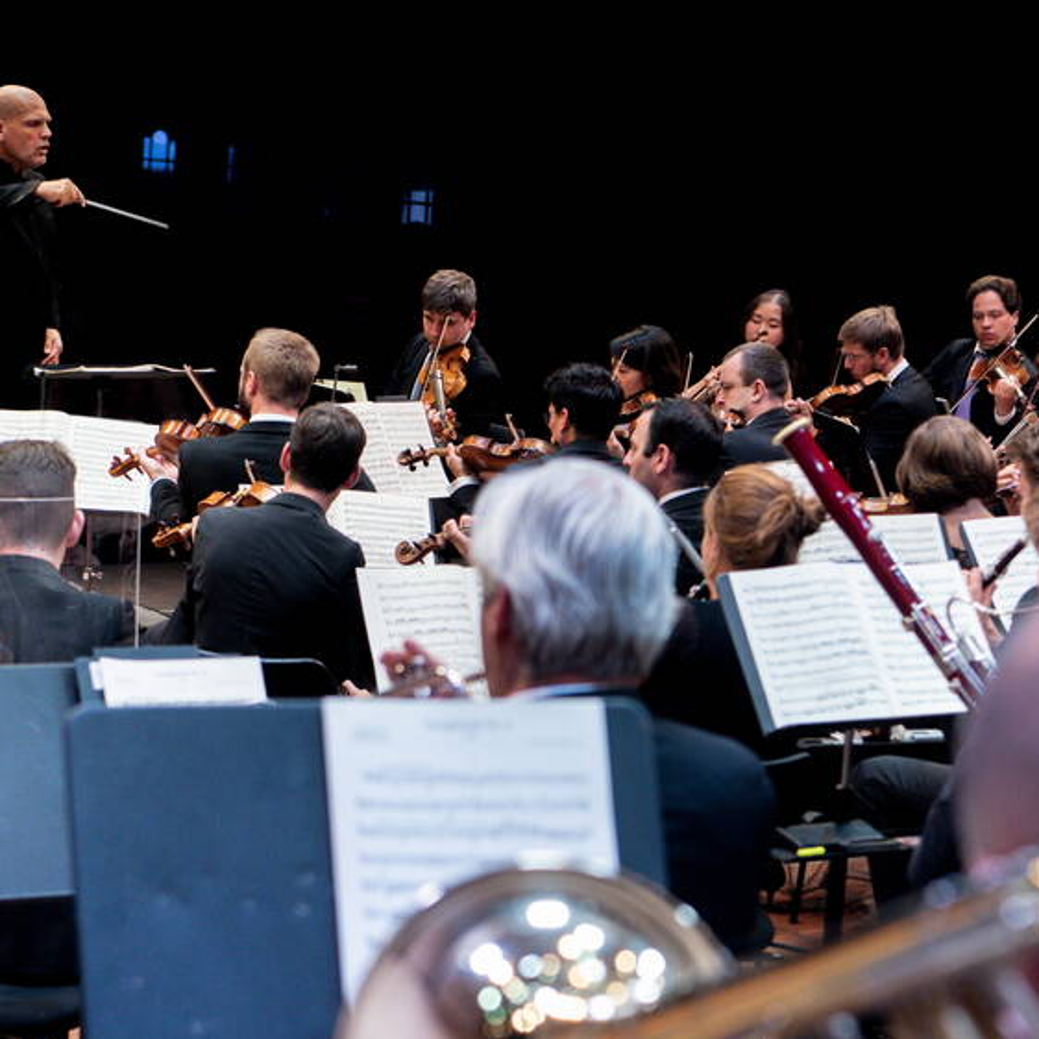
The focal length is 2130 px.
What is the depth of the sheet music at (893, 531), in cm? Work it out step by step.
Endpoints: (801, 546), (947, 546)
Real size: about 35.3 cm
Apparent size = 947 - 801 = 146 px
Depth = focal length * real size / apparent size = 2130 * 35.3 / 146 = 515.0 cm
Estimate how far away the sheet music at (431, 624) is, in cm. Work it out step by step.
Endpoints: (364, 620), (480, 620)
Real size: about 25.1 cm
Apparent size = 480 - 364 = 116 px
Depth = focal length * real size / apparent size = 2130 * 25.1 / 116 = 460.9 cm
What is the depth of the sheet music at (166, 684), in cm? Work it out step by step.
Endpoints: (91, 682), (264, 681)
Real size: about 27.4 cm
Apparent size = sqrt((264 - 91)^2 + (682 - 681)^2) = 173 px
Depth = focal length * real size / apparent size = 2130 * 27.4 / 173 = 337.4 cm
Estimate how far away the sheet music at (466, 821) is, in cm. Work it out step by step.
Endpoints: (346, 700), (348, 1001)
Real size: about 28.2 cm
Apparent size = sqrt((348 - 346)^2 + (1001 - 700)^2) = 301 px
Depth = focal length * real size / apparent size = 2130 * 28.2 / 301 = 199.6 cm
